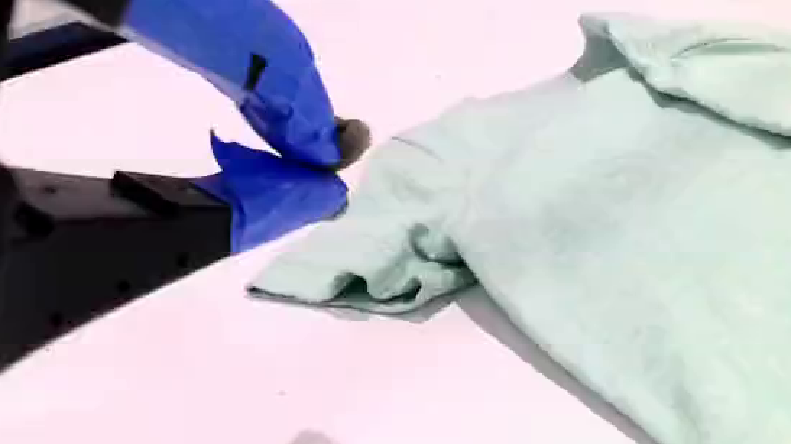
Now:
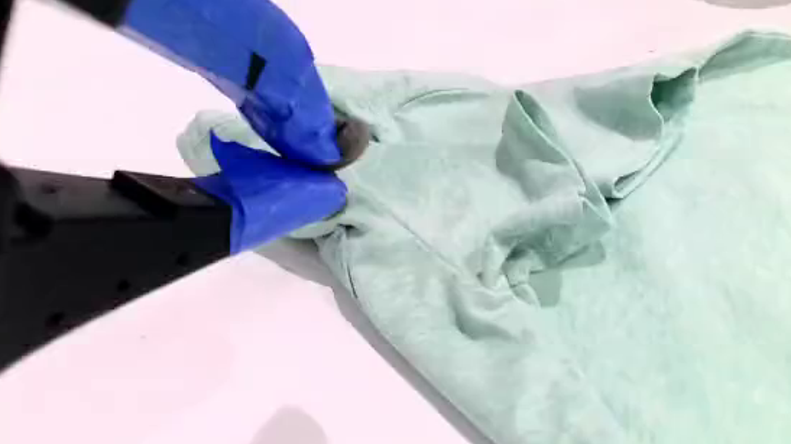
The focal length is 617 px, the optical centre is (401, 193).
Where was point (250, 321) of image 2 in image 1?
[393, 381]
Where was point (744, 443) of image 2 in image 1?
out of view
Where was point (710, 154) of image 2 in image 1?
out of view
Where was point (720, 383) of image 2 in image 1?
out of view
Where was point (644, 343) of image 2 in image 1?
out of view
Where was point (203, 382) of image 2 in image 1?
out of view
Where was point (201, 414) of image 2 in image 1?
out of view
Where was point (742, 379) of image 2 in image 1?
out of view
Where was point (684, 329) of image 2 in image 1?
out of view
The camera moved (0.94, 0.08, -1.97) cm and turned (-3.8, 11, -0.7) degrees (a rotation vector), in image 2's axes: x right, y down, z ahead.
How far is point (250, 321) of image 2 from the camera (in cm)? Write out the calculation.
Same point in image 1: (393, 381)
Lens distortion: too large to triangulate
Depth ≈ 16.0 cm
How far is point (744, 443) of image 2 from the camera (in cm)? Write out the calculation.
Same point in image 1: out of view, so can't triangulate
Depth ≈ 10.6 cm
